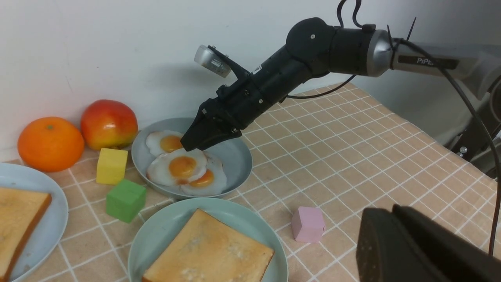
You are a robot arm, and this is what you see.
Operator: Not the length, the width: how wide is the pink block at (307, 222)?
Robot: Somewhere near 1.9 in.
